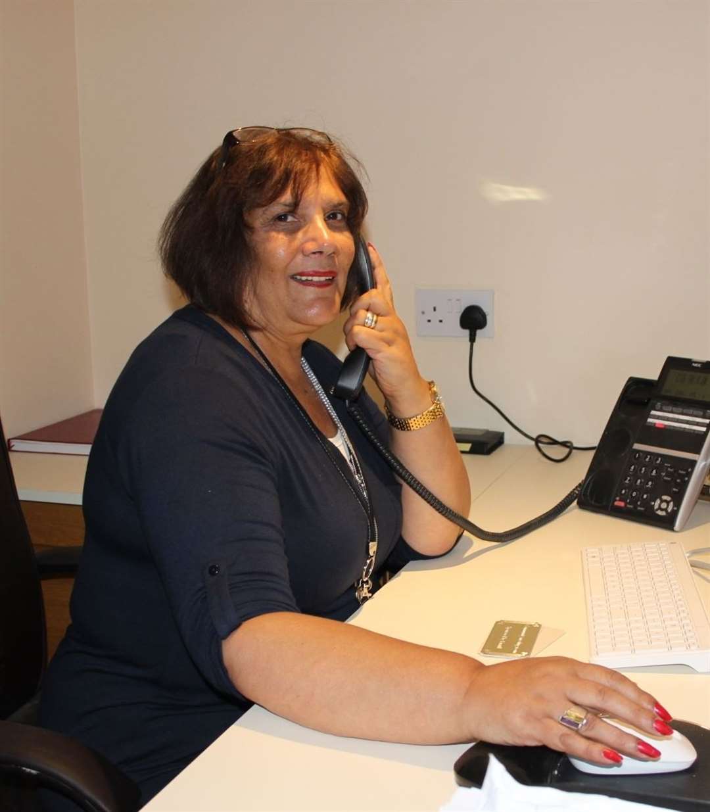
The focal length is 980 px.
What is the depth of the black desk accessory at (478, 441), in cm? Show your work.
Edges: (454, 437), (504, 441)
True span ~ 10.6 cm
Span in the image = sqrt((504 - 454)**2 + (441 - 437)**2) = 50 px
Distance = focal length * true span / span in the image = 980 * 10.6 / 50 = 207.8 cm
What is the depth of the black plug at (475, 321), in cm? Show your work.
Edges: (472, 304), (472, 343)
True span ~ 8.2 cm
Span in the image = 343 - 304 = 39 px
Distance = focal length * true span / span in the image = 980 * 8.2 / 39 = 206.1 cm
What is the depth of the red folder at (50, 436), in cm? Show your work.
Edges: (9, 450), (101, 417)
True span ~ 20.8 cm
Span in the image = sqrt((101 - 9)**2 + (450 - 417)**2) = 98 px
Distance = focal length * true span / span in the image = 980 * 20.8 / 98 = 208.0 cm
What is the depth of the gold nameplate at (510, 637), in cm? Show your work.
Edges: (480, 652), (540, 626)
True span ~ 7.5 cm
Span in the image = sqrt((540 - 480)**2 + (652 - 626)**2) = 65 px
Distance = focal length * true span / span in the image = 980 * 7.5 / 65 = 113.1 cm
